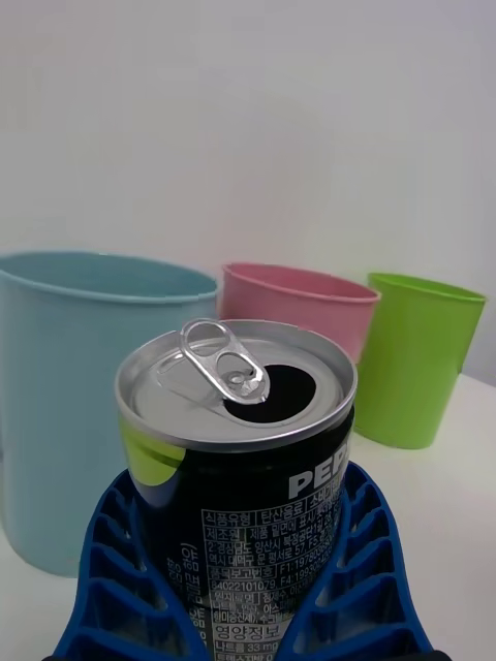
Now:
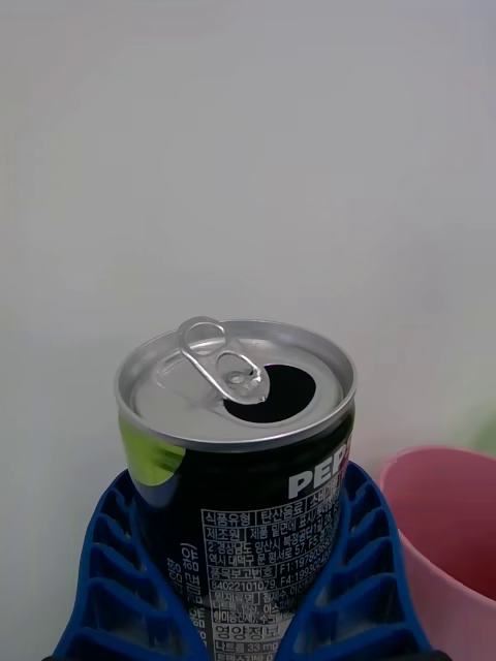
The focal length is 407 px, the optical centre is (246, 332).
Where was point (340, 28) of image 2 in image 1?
out of view
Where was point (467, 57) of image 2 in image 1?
out of view
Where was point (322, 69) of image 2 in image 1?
out of view
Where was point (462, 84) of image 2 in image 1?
[304, 0]
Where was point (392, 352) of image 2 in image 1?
[249, 183]
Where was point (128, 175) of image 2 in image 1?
out of view
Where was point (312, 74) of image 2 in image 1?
out of view
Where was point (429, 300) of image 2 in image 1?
[278, 150]
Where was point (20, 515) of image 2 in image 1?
out of view
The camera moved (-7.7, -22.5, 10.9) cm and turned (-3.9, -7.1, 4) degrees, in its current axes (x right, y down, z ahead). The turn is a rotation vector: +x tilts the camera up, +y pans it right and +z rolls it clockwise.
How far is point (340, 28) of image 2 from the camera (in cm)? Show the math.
In image 1: out of view, so can't triangulate
Estimated depth ≈ 28.0 cm
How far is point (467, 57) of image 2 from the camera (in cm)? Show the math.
In image 1: out of view, so can't triangulate
Estimated depth ≈ 32.0 cm
